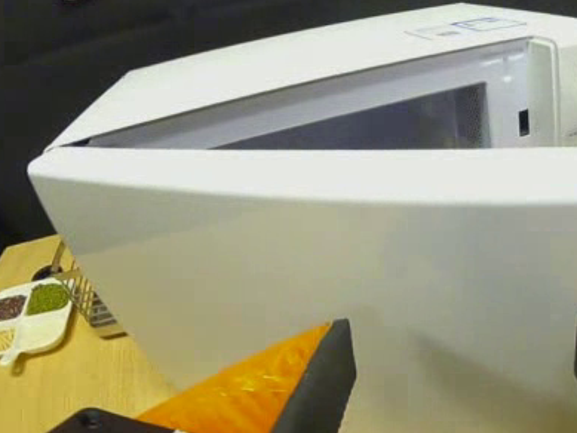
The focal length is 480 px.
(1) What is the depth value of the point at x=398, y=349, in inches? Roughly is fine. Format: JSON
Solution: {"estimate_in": 7}
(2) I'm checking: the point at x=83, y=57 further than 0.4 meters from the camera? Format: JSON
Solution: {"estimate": true}
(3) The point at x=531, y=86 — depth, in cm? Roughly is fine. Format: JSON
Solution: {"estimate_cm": 27}
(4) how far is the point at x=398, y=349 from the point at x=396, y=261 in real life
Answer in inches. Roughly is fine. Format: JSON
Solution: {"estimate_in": 2}
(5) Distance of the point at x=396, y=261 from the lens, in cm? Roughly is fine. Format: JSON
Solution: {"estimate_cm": 15}
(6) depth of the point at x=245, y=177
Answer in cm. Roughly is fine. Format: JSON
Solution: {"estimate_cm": 16}
